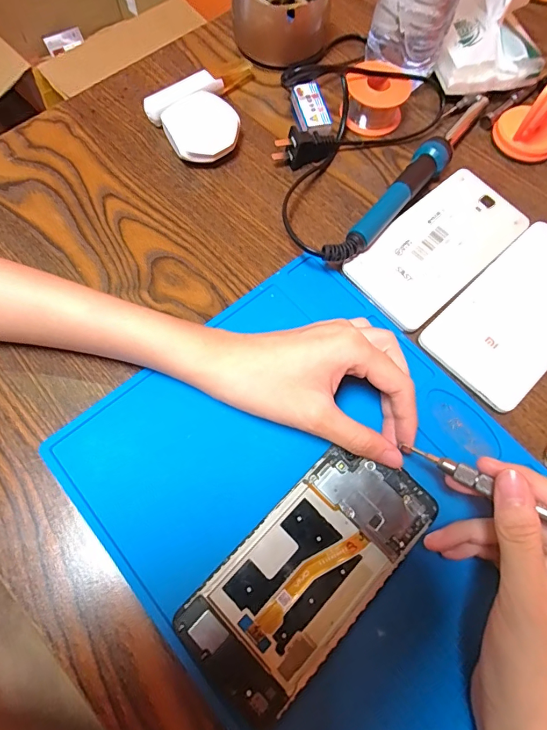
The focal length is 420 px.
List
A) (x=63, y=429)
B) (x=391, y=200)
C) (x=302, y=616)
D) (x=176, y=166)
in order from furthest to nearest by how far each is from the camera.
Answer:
1. (x=176, y=166)
2. (x=391, y=200)
3. (x=63, y=429)
4. (x=302, y=616)

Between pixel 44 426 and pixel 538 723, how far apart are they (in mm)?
287

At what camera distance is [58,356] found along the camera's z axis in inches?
10.95

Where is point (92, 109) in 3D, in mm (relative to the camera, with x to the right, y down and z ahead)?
(-157, -222, 361)

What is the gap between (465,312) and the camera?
29.2cm

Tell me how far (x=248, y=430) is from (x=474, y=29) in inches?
15.43

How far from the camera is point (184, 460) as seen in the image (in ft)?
0.846

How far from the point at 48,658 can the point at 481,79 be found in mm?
583

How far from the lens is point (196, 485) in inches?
9.98

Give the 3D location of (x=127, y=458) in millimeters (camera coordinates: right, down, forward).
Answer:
(-91, 58, 257)

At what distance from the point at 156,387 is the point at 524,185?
341 mm

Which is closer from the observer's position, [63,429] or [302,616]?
[302,616]

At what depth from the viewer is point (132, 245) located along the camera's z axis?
12.27 inches

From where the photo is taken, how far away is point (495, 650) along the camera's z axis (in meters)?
0.182

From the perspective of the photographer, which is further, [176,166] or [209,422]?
[176,166]

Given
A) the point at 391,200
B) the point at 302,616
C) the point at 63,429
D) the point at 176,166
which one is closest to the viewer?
the point at 302,616

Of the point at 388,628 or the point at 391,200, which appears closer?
the point at 388,628

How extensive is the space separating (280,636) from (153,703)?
7.1 cm

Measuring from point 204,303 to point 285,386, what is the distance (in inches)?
4.11

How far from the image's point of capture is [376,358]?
8.80 inches

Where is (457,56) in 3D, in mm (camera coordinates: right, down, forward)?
(156, -262, 353)

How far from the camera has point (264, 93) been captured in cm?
37.9

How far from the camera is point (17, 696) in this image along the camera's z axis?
0.911ft
